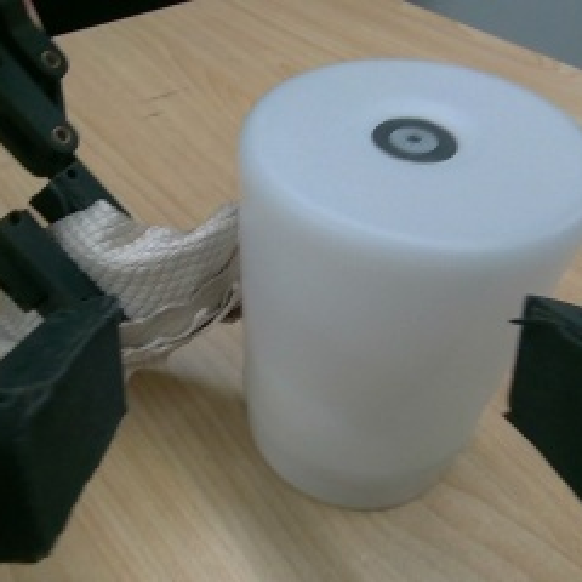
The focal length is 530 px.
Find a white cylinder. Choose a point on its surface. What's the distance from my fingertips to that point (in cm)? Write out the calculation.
Where the fingertips would meet: pixel (314, 321), depth: about 11.2 cm
White cylinder: pixel (423, 175), depth: about 11.4 cm
Forward = object depth - fingertip depth = 11.4 - 11.2 = 0.2 cm
Right of the fingertips: about 2.4 cm
Down from the fingertips: about -3.1 cm
Distance = sqrt(forward^2 + right^2 + down^2) = sqrt(0.2^2 + 2.4^2 + (-3.1)^2) = 3.9 cm
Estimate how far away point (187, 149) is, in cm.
33.3
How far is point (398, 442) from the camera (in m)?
0.15
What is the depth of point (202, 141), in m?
0.34
